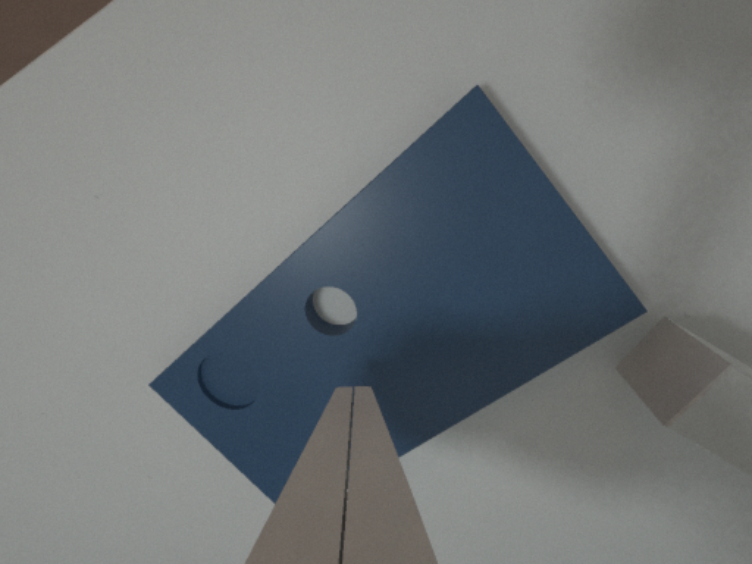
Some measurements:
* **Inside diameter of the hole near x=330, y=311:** 0.9in
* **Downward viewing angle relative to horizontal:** 70°
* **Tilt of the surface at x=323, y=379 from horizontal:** 0°
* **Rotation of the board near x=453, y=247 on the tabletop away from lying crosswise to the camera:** 41°
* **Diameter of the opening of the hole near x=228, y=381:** 1.3in
